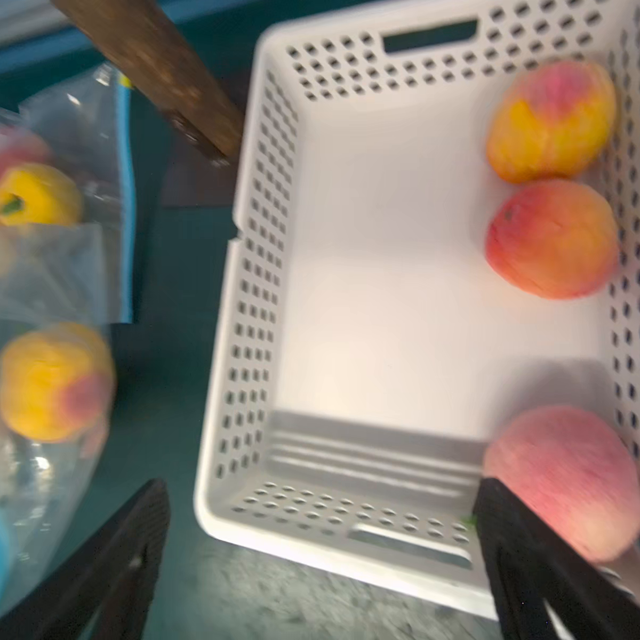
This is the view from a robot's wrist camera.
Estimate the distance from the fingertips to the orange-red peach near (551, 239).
20.6 centimeters
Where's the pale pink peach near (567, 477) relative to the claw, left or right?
right
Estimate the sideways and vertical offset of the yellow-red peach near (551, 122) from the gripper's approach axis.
right 15.0 centimeters / up 8.1 centimeters
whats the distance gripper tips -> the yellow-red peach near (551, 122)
25.8 centimeters
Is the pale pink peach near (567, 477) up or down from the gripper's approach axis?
down
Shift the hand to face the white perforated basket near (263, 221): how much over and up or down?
left 4.3 centimeters / up 1.6 centimeters
